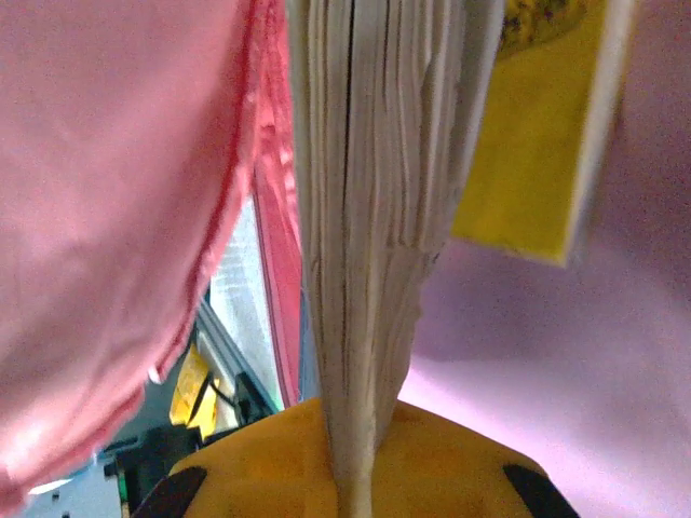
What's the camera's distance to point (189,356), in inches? 27.1 inches
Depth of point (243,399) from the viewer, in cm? 52.4 centimetres
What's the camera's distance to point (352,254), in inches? 2.6 inches
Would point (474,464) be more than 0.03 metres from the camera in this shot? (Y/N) Y
